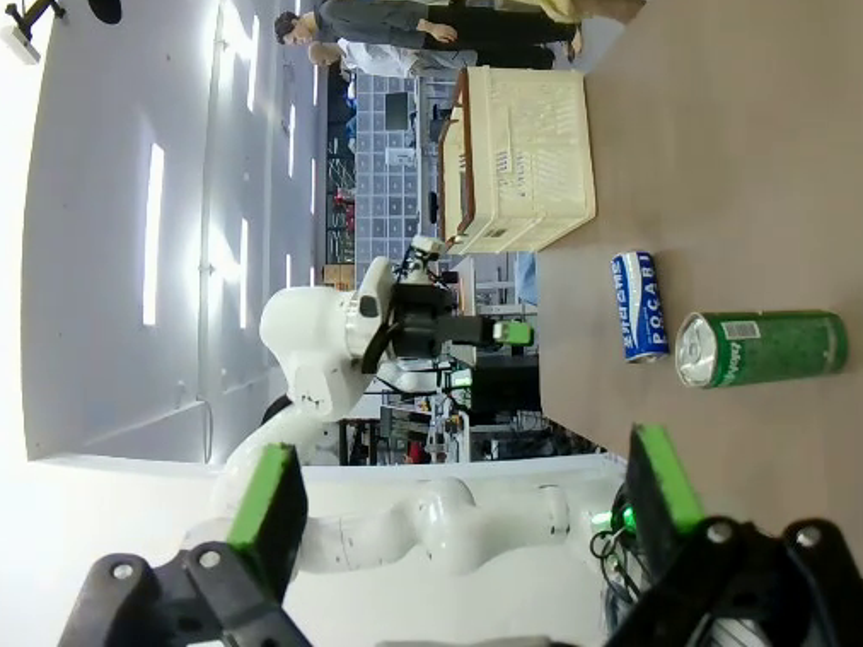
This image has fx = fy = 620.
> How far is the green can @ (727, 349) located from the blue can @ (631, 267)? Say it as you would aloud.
Thirty-five centimetres.
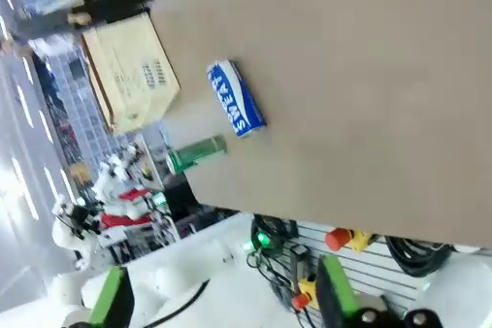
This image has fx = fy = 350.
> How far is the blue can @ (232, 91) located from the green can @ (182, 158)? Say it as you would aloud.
Twenty-two centimetres.
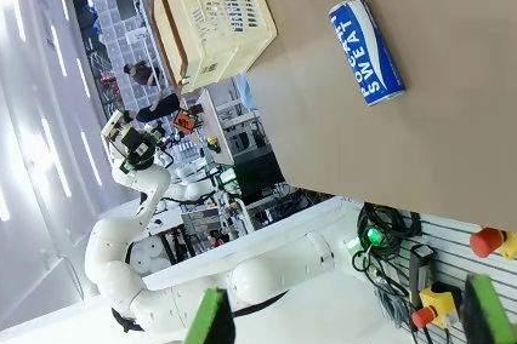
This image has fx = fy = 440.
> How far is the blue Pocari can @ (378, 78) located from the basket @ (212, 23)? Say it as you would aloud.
Forty-two centimetres.
